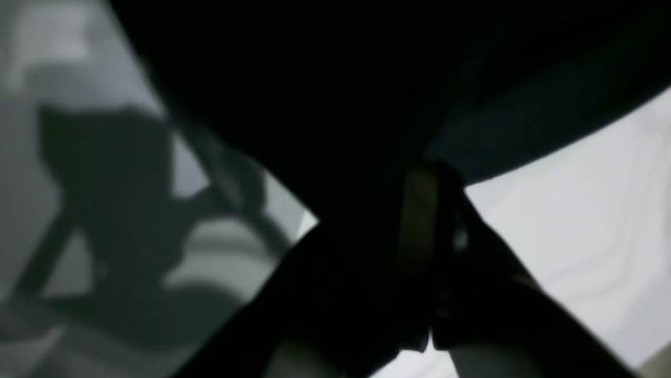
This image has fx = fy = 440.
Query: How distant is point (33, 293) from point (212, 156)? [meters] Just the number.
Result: 0.104
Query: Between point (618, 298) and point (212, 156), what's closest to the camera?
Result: point (212, 156)
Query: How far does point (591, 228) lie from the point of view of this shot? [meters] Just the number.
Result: 0.265
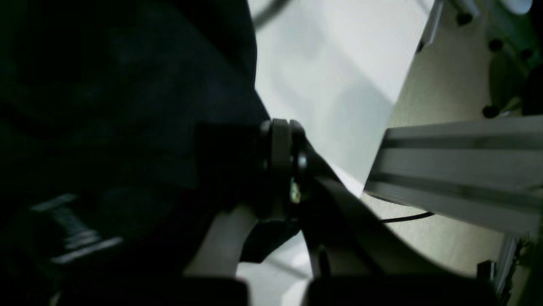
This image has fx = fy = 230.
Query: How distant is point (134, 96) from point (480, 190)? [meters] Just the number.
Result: 0.193
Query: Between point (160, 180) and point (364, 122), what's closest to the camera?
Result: point (160, 180)
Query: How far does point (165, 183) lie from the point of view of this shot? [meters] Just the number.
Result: 0.121
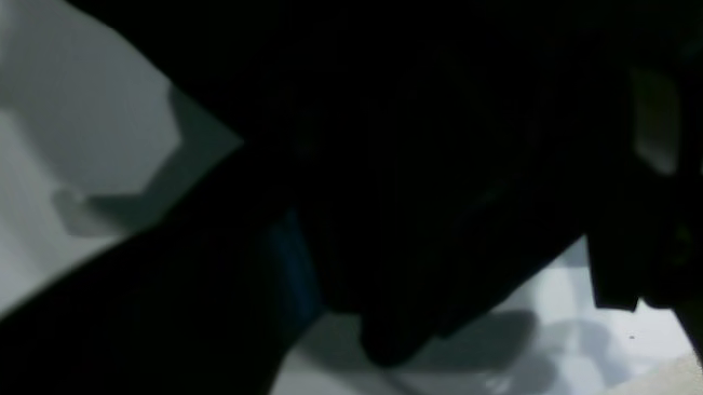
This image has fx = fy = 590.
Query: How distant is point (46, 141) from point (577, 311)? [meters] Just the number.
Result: 0.163
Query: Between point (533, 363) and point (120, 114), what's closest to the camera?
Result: point (120, 114)
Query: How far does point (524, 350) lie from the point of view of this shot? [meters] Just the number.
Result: 0.200
